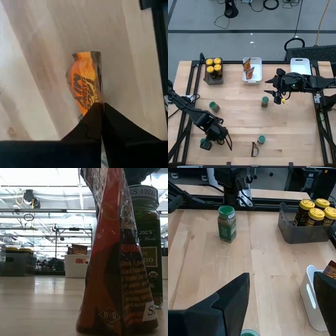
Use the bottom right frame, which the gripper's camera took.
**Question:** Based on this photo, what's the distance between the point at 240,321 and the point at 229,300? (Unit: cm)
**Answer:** Straight line: 2.5 cm.

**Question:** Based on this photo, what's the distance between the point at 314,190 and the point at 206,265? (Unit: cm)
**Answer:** Straight line: 232.7 cm.

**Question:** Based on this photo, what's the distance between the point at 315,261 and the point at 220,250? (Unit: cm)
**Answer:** Straight line: 30.0 cm.

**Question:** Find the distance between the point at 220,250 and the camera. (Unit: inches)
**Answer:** Roughly 18.4 in from the viewpoint.

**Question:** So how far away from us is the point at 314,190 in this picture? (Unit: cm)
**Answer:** Roughly 223.4 cm.

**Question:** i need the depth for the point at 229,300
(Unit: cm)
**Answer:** Roughly 6.7 cm from the viewpoint.

